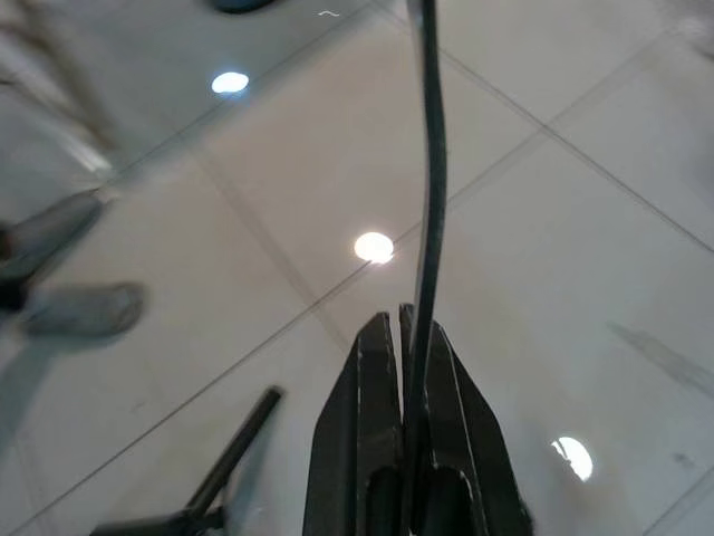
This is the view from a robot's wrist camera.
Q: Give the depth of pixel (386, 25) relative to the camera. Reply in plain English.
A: Looking through the camera, pixel (386, 25) is about 109 centimetres away.
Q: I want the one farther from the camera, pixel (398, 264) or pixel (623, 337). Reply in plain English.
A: Between pixel (623, 337) and pixel (398, 264), the one that lies farther from the camera is pixel (398, 264).
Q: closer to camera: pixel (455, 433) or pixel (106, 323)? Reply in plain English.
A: Of pixel (455, 433) and pixel (106, 323), the one in front from the camera's view is pixel (455, 433).
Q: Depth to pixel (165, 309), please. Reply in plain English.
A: The distance from the camera to pixel (165, 309) is 90 centimetres.
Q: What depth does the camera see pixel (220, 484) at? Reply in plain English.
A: Measured from the camera, pixel (220, 484) is 69 centimetres away.
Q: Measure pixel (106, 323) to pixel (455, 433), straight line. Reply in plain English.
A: The real-world distance between pixel (106, 323) and pixel (455, 433) is approximately 97 centimetres.
